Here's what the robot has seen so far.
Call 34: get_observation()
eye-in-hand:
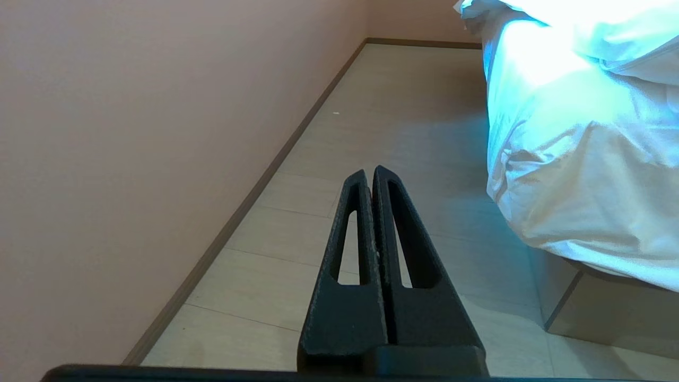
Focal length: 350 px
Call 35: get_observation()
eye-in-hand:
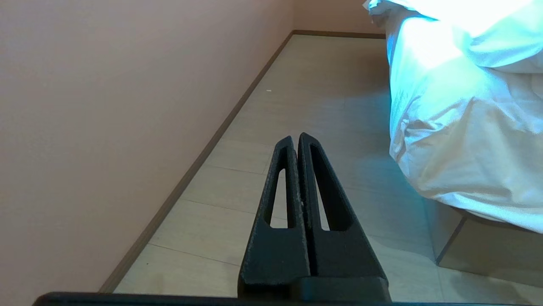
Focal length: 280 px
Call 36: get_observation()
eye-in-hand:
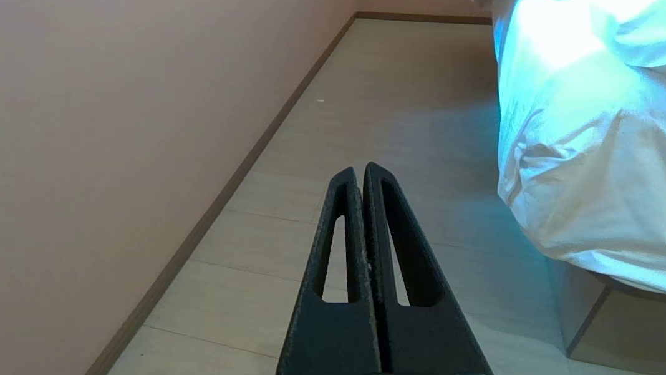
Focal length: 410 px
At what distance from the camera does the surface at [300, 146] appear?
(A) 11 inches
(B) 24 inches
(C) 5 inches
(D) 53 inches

(D)

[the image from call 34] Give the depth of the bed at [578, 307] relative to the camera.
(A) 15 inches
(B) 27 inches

(B)

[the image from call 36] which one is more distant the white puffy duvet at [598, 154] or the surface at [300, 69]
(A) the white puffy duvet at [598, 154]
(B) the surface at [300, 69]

(B)

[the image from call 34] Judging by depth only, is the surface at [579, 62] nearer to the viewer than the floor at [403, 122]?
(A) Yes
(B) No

(A)

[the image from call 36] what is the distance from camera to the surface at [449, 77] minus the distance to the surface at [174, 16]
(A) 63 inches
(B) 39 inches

(B)

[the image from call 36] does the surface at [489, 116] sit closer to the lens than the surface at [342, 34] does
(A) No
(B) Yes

(B)

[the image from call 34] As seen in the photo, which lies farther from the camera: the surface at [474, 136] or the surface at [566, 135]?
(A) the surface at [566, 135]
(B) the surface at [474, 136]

(B)

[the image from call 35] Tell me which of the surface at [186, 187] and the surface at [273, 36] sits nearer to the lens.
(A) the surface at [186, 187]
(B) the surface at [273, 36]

(A)

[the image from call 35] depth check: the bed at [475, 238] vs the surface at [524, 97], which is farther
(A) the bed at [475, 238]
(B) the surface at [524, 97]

(A)

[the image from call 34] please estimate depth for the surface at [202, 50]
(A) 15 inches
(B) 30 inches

(B)

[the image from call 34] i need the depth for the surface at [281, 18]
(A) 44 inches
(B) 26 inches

(A)

